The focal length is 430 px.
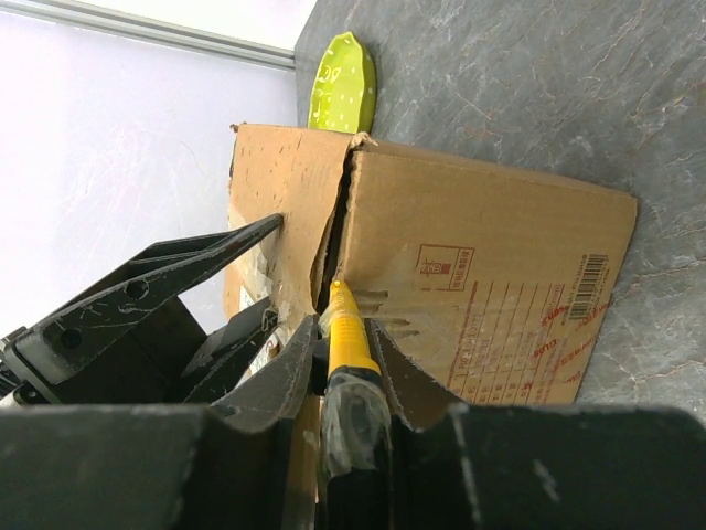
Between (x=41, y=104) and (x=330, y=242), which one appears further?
(x=41, y=104)

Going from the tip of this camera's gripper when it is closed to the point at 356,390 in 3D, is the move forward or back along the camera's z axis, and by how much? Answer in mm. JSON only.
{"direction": "back", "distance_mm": 67}

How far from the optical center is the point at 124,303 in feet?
0.594

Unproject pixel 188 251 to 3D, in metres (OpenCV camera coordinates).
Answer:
(-0.090, -0.008, 0.239)

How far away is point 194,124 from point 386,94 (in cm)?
46.0

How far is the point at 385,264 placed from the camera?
18.4cm

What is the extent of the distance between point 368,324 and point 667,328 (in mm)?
195

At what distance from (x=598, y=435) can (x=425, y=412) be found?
0.136 feet

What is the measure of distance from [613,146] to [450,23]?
0.736 ft

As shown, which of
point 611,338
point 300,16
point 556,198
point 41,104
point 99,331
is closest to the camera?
point 99,331

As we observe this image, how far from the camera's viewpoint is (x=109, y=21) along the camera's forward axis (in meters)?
0.760

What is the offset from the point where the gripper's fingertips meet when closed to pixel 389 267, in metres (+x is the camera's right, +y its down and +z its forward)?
(0.019, -0.020, 0.037)

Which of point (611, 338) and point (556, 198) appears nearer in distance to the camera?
point (556, 198)

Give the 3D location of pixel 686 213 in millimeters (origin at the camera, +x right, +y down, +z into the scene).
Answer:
(178, -28, 226)

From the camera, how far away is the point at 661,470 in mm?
31

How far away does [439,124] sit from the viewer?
42.2 cm

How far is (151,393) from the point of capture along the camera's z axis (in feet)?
0.654

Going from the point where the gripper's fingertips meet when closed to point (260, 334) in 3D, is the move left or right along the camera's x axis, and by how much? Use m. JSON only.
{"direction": "left", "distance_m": 0.043}

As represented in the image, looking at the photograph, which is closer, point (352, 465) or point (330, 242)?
point (352, 465)

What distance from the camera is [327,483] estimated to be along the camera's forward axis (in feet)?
0.220

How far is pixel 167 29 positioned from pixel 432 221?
0.839 meters

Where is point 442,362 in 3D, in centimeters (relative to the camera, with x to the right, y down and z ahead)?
(4.7, 4.9, 21.8)

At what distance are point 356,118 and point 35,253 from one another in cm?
55.2

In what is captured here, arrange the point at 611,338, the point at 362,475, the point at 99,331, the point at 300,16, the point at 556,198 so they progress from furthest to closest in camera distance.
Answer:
1. the point at 300,16
2. the point at 611,338
3. the point at 556,198
4. the point at 99,331
5. the point at 362,475

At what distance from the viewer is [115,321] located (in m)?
0.177

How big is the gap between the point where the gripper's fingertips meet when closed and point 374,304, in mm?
42

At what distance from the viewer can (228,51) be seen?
33.54 inches
